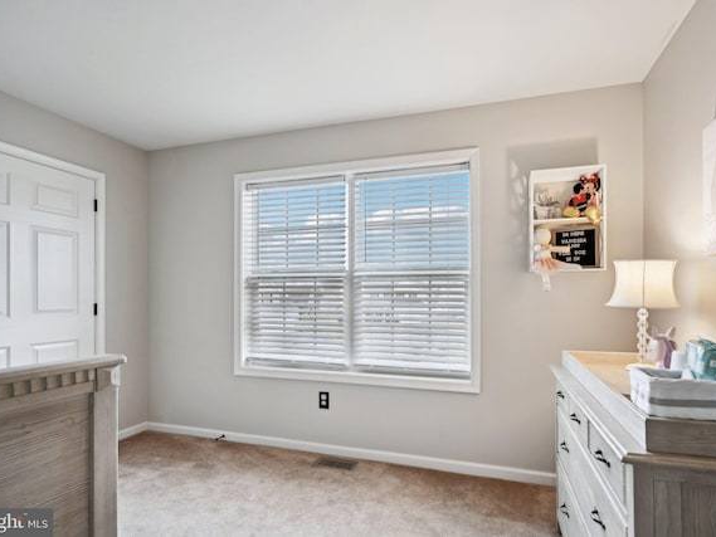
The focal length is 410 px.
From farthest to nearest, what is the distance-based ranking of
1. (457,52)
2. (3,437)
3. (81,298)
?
(81,298), (457,52), (3,437)

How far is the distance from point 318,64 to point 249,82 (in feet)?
1.64

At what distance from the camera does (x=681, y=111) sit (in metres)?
1.97

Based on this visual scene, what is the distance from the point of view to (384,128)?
10.2 feet

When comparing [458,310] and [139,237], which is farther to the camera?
[139,237]

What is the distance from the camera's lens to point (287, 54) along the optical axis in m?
2.29

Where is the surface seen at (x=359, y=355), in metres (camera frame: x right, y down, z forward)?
(0.01, 0.67, 3.17)

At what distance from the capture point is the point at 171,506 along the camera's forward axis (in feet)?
8.01

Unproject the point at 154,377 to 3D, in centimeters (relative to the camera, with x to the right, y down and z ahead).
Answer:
(-186, 100, 380)

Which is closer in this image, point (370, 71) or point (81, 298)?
point (370, 71)

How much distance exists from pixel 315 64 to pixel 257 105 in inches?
27.7

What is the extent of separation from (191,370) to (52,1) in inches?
108

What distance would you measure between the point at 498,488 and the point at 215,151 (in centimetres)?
341

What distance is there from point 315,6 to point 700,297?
218 cm

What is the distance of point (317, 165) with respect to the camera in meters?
3.28

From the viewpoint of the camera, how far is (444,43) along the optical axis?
2.16 meters

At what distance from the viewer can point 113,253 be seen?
11.6 ft

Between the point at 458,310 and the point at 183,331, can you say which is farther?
the point at 183,331

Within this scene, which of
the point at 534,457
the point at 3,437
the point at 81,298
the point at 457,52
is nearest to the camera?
the point at 3,437

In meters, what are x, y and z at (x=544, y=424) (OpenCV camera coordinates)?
(1.23, 1.03, 2.68)

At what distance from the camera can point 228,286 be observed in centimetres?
356

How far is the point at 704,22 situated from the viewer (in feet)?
5.72

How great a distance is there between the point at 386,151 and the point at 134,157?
2.33 meters
